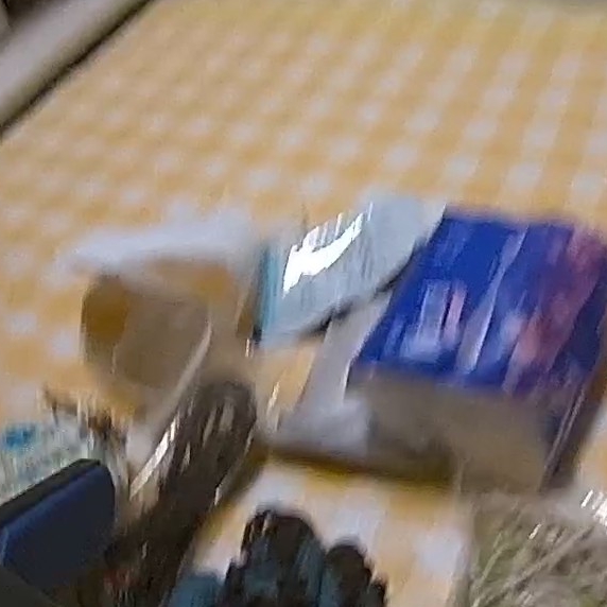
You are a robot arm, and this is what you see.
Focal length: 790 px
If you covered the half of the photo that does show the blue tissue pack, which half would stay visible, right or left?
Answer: Left
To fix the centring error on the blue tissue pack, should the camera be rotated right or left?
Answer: Right
